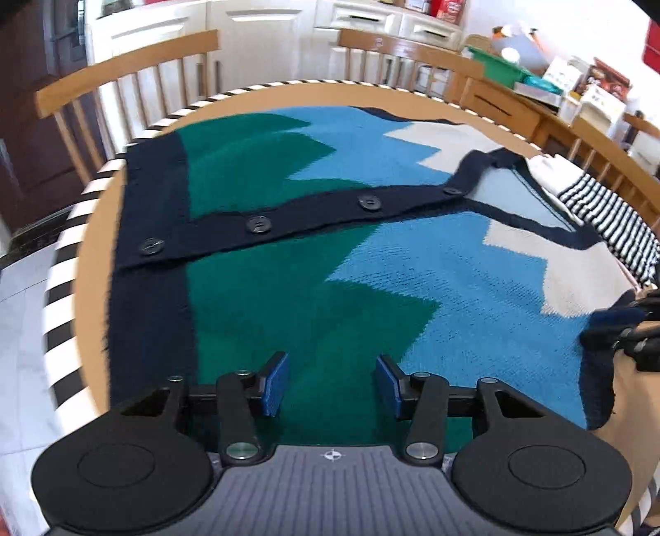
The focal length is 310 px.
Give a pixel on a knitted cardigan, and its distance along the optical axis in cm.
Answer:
(322, 231), 23.3 cm

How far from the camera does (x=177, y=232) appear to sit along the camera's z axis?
20.9 centimetres

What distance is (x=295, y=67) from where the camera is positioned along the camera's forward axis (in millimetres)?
1032

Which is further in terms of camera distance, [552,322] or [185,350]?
[552,322]

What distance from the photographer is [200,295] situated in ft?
0.58

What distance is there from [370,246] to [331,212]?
45mm

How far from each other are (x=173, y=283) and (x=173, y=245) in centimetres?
3.7

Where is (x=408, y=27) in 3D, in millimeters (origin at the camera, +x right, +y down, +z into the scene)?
(358, -1223, 1048)

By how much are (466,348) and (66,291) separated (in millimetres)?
297

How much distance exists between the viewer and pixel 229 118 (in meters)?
0.33

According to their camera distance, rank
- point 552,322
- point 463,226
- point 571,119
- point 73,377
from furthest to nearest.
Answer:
point 571,119, point 463,226, point 552,322, point 73,377

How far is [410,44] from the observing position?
69.0cm

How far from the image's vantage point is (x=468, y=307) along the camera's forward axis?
0.690ft

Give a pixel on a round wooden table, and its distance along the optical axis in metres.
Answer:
(99,289), 0.183 metres

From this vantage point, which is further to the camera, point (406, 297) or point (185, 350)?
point (406, 297)

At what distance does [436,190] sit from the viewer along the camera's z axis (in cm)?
29.4

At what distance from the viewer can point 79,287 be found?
18.0 cm

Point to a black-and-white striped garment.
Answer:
(611, 219)

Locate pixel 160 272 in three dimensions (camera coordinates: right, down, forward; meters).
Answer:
(-0.116, -0.009, 0.186)

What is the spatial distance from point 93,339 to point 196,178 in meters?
0.16
